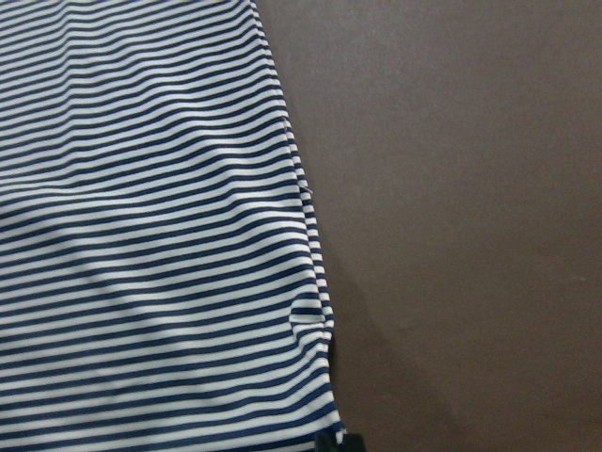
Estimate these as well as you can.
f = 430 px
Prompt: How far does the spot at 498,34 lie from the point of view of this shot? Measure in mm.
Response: 215mm

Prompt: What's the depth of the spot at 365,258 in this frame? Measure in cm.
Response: 19.8cm

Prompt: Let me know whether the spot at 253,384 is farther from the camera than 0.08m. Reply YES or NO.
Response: YES

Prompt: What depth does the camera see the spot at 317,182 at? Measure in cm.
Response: 21.1cm

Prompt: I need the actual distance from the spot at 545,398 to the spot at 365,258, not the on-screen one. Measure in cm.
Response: 9.0cm

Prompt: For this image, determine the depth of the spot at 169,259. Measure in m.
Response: 0.210m

